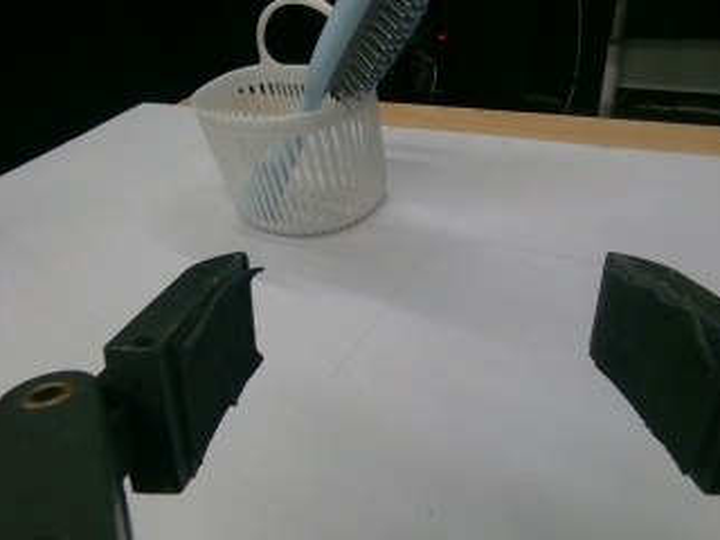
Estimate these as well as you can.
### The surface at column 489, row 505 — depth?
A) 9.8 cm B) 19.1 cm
B)

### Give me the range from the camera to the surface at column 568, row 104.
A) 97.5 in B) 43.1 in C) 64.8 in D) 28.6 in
C)

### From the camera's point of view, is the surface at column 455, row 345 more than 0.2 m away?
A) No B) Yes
B)

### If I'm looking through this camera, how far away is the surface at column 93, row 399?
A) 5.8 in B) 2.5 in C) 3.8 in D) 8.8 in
B)

